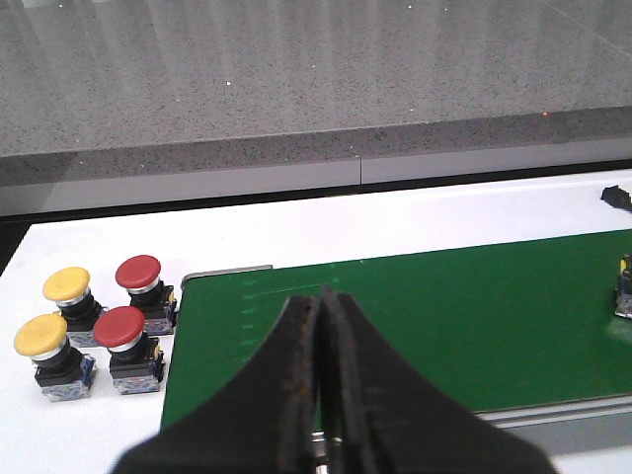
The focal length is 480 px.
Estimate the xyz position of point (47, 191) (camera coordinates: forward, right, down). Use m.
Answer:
(0.586, -0.323, -0.029)

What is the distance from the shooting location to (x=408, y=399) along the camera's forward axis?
0.068 meters

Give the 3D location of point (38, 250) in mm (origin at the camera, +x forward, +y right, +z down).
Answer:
(565, -323, 41)

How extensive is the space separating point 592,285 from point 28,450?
1.503 feet

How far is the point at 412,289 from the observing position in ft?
1.292

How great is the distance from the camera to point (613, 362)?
1.079 ft

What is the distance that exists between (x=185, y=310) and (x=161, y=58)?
0.503 meters

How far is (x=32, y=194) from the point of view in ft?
1.927

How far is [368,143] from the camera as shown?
569 millimetres

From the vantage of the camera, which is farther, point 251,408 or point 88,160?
point 88,160

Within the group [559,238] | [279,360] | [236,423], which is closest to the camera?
[236,423]

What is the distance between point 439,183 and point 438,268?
0.234 metres

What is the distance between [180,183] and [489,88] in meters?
0.402

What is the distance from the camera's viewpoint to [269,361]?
82mm

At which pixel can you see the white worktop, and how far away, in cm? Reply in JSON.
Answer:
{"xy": [415, 216], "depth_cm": 57.3}

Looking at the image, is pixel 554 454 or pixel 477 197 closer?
pixel 554 454

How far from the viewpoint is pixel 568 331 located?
35.2cm

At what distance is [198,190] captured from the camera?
1.975 ft
